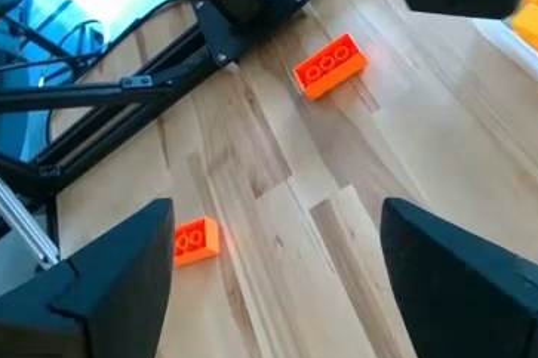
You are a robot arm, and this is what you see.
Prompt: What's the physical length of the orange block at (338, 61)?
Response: About 6.6 cm.

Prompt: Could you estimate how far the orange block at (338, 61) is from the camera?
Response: About 45.5 cm.

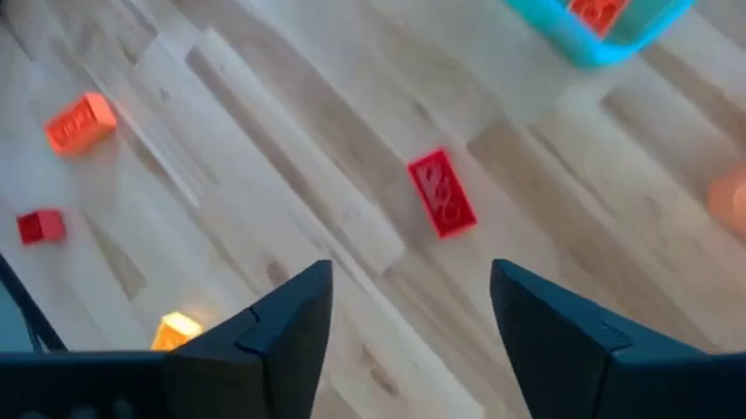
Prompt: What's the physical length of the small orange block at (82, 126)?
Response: About 7.0 cm.

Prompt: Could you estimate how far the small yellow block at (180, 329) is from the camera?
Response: About 34.8 cm.

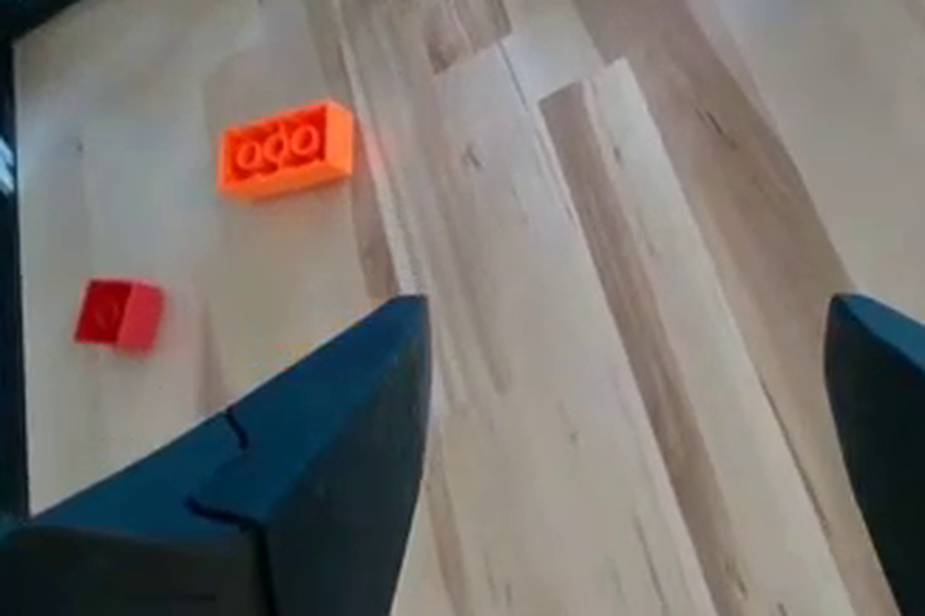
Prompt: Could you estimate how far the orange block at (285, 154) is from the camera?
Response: About 43.1 cm.

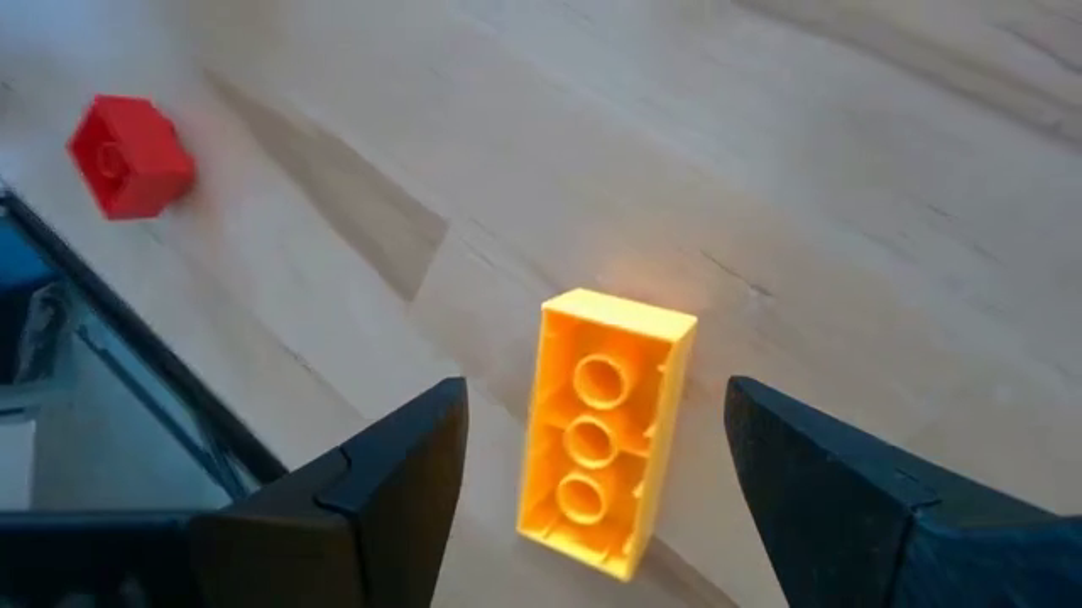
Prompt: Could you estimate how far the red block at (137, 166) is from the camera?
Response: About 18.8 cm.

